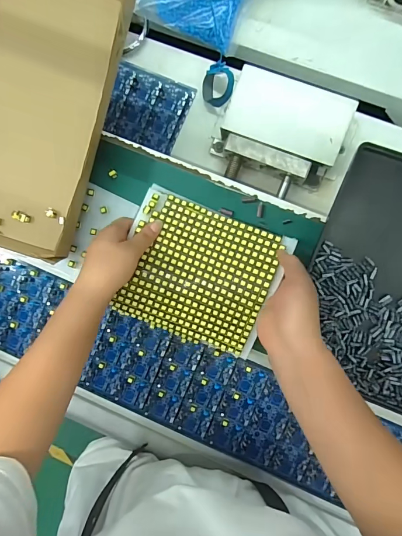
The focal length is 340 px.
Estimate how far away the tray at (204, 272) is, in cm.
44.0
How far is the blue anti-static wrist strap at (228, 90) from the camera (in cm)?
55.6
